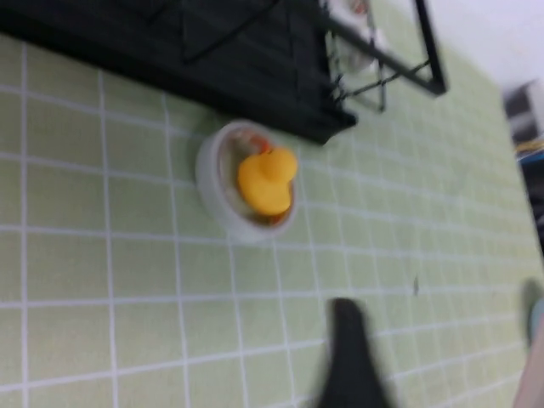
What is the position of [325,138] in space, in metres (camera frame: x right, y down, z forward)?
(0.052, -0.066, 0.471)

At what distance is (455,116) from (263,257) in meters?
0.519

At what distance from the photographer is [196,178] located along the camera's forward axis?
376 mm

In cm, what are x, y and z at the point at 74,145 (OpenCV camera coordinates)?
(-11.9, -4.0, 31.6)

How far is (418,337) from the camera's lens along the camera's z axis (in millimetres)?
515

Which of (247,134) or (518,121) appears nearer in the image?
(247,134)

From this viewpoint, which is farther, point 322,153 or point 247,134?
point 322,153

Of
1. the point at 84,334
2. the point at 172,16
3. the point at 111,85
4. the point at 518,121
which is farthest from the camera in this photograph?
the point at 518,121

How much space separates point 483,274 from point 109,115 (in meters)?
0.524

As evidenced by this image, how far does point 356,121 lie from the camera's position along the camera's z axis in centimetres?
49.3

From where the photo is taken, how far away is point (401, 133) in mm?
643

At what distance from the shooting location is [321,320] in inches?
16.62

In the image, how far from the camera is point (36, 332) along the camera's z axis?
0.871 feet

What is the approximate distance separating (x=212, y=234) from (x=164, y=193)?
0.046m

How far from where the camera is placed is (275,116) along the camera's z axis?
426 mm

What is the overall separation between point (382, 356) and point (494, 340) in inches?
9.48

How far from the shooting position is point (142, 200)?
33.8cm

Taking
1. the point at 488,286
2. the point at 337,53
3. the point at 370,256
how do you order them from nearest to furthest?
the point at 370,256, the point at 337,53, the point at 488,286

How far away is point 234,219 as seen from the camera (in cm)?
38.0

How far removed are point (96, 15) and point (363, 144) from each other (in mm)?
319

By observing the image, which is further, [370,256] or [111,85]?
[370,256]

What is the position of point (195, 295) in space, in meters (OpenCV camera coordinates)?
(-0.049, 0.056, 0.342)
